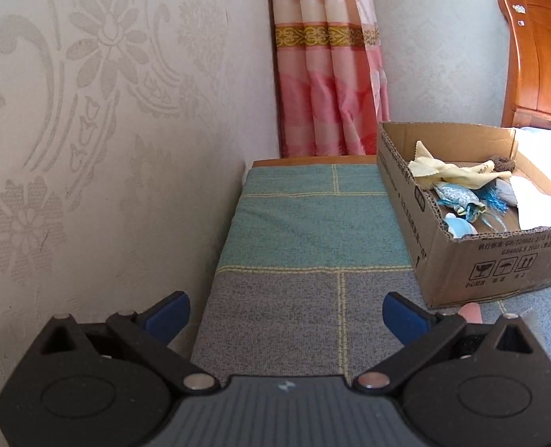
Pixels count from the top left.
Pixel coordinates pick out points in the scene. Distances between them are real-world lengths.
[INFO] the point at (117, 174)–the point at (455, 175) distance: 31.7 cm
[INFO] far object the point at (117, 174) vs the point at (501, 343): The point at (117, 174)
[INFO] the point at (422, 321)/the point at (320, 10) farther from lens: The point at (320, 10)
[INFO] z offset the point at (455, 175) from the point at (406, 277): 3.8 cm
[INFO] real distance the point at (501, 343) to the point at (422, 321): 3.2 cm
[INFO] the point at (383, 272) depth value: 25.2 cm
